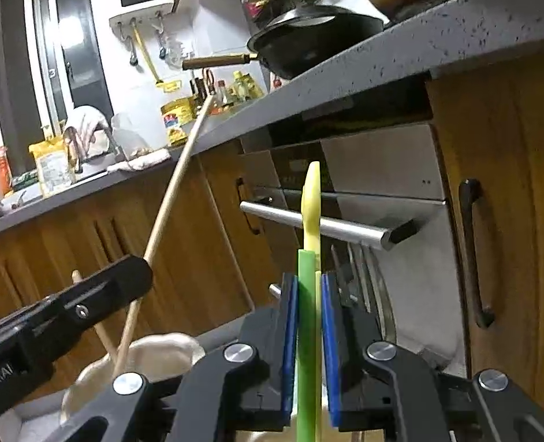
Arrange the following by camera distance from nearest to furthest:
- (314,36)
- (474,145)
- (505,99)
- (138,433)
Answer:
1. (138,433)
2. (505,99)
3. (474,145)
4. (314,36)

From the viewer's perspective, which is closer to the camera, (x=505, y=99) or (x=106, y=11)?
(x=505, y=99)

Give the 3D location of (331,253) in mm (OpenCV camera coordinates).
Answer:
(94, 52, 556)

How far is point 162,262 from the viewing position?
124.1cm

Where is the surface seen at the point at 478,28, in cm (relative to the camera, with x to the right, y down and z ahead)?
(12.9, -12.2, 17.3)

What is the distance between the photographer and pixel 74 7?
1.544 metres

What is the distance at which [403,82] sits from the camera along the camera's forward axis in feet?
1.085

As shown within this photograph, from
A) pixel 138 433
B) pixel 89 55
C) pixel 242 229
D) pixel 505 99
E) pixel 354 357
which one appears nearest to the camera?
pixel 138 433

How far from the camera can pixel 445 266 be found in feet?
1.088

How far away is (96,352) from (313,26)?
1302 mm

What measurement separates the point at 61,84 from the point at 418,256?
1.954m

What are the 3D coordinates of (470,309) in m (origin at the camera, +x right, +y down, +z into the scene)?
(0.201, 0.095, 0.316)

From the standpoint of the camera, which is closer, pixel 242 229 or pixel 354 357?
pixel 354 357

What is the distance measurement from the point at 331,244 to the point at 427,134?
284mm

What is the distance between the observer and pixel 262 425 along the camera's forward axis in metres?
0.068

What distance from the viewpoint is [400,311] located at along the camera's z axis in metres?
0.446

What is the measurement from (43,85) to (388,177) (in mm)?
1942

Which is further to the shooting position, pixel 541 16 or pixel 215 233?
pixel 215 233

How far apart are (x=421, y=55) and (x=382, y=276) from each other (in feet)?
1.003

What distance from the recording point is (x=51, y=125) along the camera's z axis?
159.7 centimetres

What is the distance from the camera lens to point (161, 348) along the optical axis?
0.566ft

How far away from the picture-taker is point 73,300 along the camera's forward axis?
4.73 inches

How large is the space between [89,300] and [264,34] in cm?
82.5
